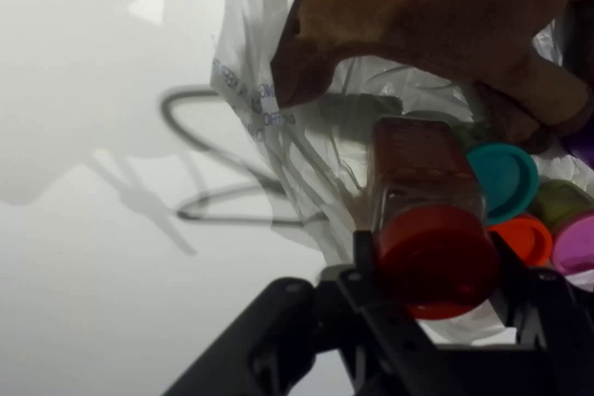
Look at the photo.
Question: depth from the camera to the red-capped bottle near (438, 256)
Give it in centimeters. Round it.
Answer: I'd say 13 cm.

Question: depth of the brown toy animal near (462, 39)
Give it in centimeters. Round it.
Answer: I'd say 18 cm.

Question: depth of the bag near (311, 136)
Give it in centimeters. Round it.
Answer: I'd say 23 cm.

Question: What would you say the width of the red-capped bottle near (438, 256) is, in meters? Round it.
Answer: It measures about 0.04 m.

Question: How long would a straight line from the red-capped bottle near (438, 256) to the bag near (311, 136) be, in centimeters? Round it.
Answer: It's about 13 cm.

